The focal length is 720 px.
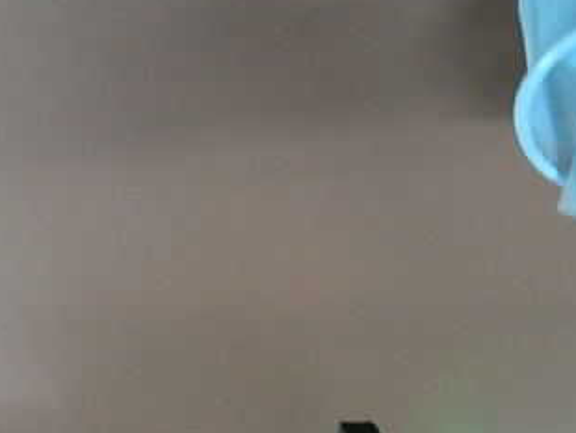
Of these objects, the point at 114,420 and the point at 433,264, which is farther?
the point at 114,420

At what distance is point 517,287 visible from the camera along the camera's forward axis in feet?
1.62

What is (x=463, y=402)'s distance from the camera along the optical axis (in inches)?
23.14

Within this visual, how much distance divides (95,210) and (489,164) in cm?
27.8

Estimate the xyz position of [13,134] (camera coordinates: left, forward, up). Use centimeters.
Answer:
(19.7, 49.5, 5.9)

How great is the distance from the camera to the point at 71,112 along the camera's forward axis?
0.47 m

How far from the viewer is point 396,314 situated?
53.8 cm

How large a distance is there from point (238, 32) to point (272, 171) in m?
0.10

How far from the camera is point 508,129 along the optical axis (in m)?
0.42

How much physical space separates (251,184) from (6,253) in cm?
24.6

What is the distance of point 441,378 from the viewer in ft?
1.89

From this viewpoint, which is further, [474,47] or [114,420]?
[114,420]

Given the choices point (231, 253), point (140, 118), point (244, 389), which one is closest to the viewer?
point (140, 118)

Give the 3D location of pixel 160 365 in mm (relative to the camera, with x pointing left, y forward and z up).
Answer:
(115, 648, -134)

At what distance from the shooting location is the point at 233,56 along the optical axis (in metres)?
0.42

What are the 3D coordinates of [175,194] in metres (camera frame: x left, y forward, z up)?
(0.079, 0.502, 0.016)

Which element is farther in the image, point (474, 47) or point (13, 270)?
point (13, 270)

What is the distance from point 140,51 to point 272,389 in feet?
1.09

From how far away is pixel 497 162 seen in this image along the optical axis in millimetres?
434

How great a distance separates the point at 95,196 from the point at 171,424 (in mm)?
294

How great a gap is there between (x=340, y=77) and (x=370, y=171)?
0.07 meters

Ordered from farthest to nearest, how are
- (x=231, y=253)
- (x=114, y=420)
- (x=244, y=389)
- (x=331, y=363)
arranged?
(x=114, y=420) → (x=244, y=389) → (x=331, y=363) → (x=231, y=253)

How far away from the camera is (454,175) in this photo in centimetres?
44.6
